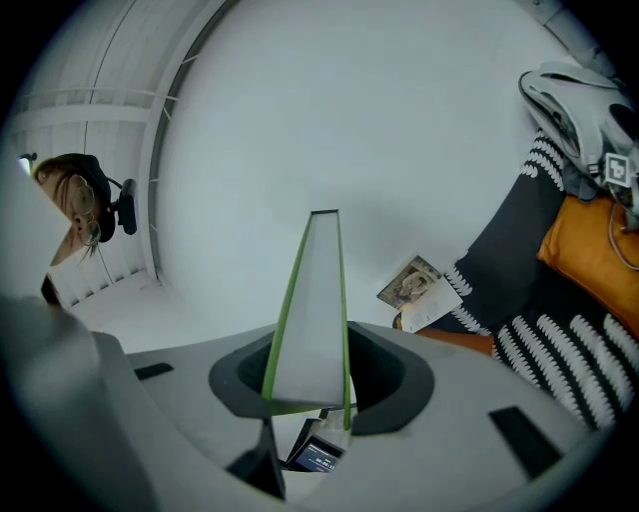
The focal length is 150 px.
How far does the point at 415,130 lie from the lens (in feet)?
1.137

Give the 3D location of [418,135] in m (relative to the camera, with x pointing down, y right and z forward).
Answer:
(-0.358, 0.306, 0.349)

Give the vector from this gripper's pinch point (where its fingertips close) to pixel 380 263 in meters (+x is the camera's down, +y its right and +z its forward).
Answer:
(-0.008, 0.229, 0.421)

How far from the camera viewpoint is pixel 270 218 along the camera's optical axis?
0.623m

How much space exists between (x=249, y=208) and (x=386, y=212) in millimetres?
578

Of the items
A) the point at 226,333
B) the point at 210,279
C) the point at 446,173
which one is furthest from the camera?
the point at 226,333

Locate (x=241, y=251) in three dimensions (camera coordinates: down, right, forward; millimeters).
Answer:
(2, -418, 746)

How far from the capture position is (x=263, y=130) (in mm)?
499

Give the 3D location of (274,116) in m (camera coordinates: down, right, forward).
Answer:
(-0.531, -0.182, 0.466)

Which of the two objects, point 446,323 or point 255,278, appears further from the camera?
point 255,278

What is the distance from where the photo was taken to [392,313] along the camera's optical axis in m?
0.573

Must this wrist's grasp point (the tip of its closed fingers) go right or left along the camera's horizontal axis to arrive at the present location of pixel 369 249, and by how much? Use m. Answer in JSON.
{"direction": "right", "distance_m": 0.185}

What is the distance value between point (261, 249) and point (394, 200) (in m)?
0.600

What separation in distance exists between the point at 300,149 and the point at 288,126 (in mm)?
112

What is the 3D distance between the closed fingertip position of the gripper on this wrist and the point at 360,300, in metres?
0.550

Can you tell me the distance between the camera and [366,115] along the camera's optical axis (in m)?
0.378

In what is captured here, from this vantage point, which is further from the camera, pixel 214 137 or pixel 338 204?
pixel 214 137

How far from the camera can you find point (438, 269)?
0.453 meters

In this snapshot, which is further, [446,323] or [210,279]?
[210,279]

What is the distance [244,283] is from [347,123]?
0.915 m

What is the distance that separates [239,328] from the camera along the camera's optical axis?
1.044 m

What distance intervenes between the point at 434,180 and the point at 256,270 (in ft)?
2.788

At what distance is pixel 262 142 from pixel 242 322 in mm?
1135

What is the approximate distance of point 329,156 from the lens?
464 millimetres

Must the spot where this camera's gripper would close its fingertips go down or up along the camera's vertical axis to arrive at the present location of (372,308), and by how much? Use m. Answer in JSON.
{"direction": "down", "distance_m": 0.190}

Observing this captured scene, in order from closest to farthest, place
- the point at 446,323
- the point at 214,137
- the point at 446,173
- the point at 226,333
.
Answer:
the point at 446,173 < the point at 446,323 < the point at 214,137 < the point at 226,333

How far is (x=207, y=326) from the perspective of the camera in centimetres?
133.5
